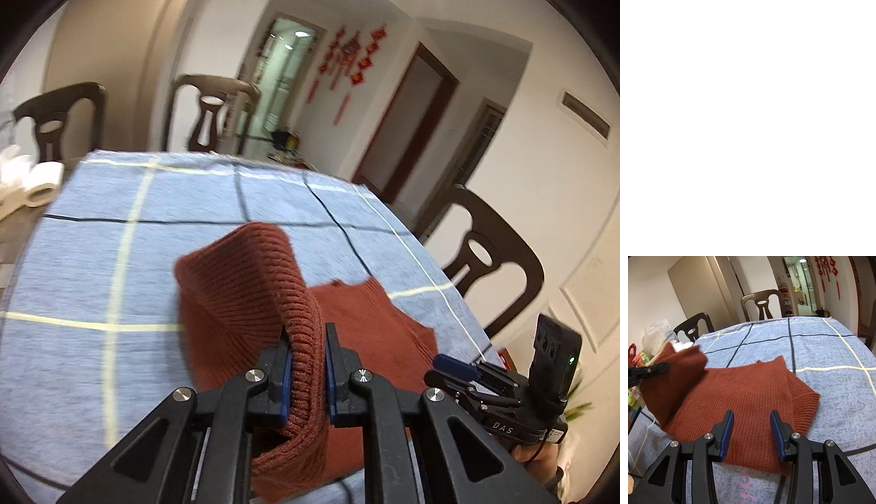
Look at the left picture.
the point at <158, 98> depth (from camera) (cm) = 65.2
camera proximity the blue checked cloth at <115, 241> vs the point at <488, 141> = blue checked cloth at <115, 241>
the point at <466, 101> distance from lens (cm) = 184.0
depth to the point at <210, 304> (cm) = 16.1
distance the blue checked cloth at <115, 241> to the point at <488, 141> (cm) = 315.7
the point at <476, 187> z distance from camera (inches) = 46.3
